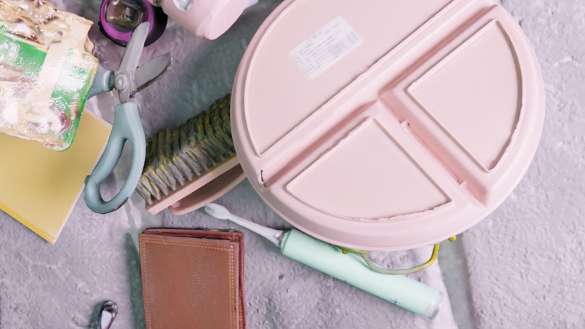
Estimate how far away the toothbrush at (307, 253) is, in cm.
59.2
